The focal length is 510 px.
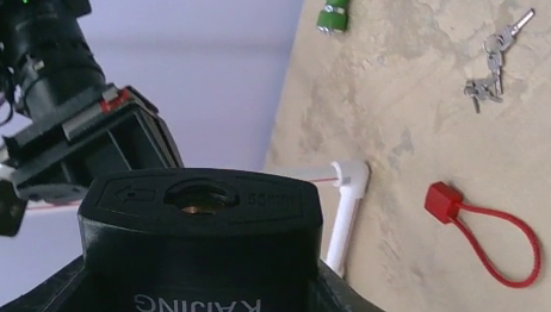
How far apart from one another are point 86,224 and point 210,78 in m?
0.826

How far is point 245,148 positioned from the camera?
106.3 cm

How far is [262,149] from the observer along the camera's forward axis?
3.549 ft

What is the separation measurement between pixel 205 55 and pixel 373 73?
13.19 inches

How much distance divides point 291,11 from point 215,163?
0.353 m

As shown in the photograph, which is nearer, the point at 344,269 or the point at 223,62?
the point at 344,269

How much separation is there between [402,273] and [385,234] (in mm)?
55

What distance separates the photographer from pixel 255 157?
1090 millimetres

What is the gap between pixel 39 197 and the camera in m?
0.326

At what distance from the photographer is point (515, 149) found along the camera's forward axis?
1.533 feet

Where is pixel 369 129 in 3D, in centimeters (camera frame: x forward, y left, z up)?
(68.9, -12.1, 3.4)

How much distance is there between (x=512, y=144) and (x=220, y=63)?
55.4cm

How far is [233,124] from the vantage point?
101.0 centimetres

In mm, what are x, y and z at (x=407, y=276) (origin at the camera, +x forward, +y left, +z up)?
(625, -157, -146)

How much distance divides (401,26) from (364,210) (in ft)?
0.807

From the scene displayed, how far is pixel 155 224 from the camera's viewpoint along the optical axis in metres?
0.111

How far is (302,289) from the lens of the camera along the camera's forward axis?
120 millimetres

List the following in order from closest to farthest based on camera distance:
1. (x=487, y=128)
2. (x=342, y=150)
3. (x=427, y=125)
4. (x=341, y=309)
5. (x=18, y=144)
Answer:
(x=341, y=309) → (x=18, y=144) → (x=487, y=128) → (x=427, y=125) → (x=342, y=150)

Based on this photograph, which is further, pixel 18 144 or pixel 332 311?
pixel 18 144

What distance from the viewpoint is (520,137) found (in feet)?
1.513

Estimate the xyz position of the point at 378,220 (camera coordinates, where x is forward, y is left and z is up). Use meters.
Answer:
(0.679, -0.133, -0.086)

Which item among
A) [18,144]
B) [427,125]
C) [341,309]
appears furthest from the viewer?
[427,125]

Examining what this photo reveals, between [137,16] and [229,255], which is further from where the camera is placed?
[137,16]
